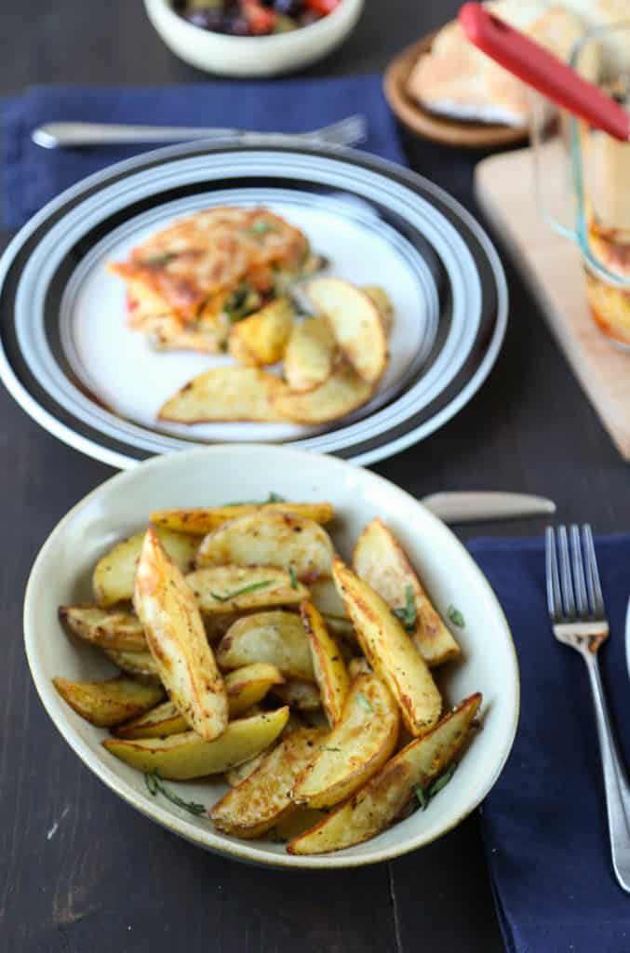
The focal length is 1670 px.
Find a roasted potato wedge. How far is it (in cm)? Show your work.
Position in the image: (180, 641)
Opposite edges: (147, 530), (213, 739)
Span in the image = √((213 - 147)² + (739 - 530)²) = 219 px
True span ≈ 8.4 cm
Depth = focal length · true span / span in the image = 1670 · 8.4 / 219 = 64.1 cm
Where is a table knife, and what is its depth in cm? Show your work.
Position in the image: (486, 506)
Opposite edges: (421, 502), (555, 506)
Span in the image = √((555 - 421)² + (506 - 502)²) = 134 px
True span ≈ 6.5 cm
Depth = focal length · true span / span in the image = 1670 · 6.5 / 134 = 81.0 cm
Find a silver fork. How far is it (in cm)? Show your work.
Position in the image: (185, 133)
Opposite edges: (31, 133), (365, 133)
Span in the image = 365 - 31 = 334 px
True span ≈ 20.5 cm
Depth = focal length · true span / span in the image = 1670 · 20.5 / 334 = 102.5 cm
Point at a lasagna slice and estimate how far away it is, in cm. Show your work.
Position in the image: (209, 275)
Opposite edges: (127, 313), (300, 231)
Span in the image = √((300 - 127)² + (313 - 231)²) = 191 px
True span ≈ 10.4 cm
Depth = focal length · true span / span in the image = 1670 · 10.4 / 191 = 90.9 cm
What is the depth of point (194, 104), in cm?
106.2
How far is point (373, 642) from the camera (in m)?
0.650
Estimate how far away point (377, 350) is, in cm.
85.6
